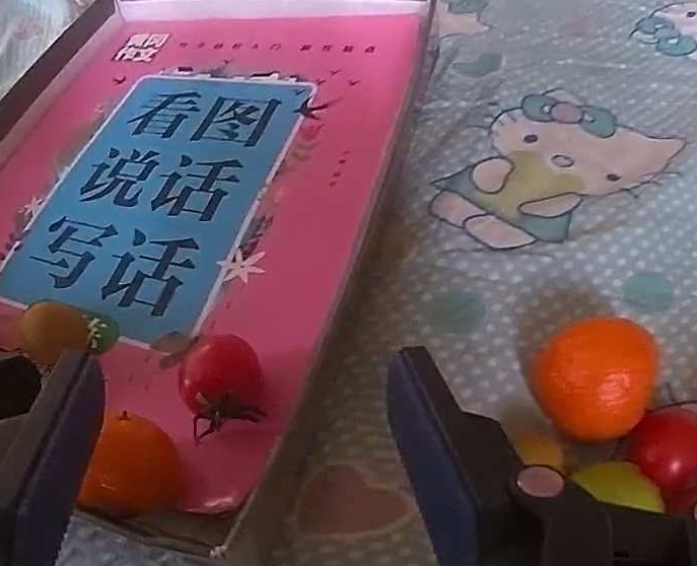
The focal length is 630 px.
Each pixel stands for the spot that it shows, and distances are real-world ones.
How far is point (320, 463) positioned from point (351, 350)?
0.147 ft

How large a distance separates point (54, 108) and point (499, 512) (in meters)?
0.35

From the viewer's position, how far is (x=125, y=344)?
9.28 inches

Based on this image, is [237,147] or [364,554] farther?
[237,147]

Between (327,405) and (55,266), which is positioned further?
(55,266)

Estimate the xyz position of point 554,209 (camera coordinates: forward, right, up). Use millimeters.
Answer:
(259, 90, 29)

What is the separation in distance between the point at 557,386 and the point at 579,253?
0.07 meters

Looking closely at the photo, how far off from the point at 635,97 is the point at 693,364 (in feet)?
0.50

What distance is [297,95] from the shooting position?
12.36 inches

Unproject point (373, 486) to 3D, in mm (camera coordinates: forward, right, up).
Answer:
(202, 10, -68)

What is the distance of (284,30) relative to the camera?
34.7 cm

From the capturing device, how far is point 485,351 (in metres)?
0.23

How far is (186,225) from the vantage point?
10.51 inches

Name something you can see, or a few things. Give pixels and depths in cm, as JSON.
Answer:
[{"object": "tomato", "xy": [669, 446], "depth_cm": 17.7}, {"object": "green fruit", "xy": [616, 486], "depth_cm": 16.8}]

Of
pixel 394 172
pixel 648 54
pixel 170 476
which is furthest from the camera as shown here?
pixel 648 54

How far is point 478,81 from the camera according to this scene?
31.4 cm

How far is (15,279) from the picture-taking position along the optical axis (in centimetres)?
26.0

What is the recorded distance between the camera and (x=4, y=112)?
0.30 meters
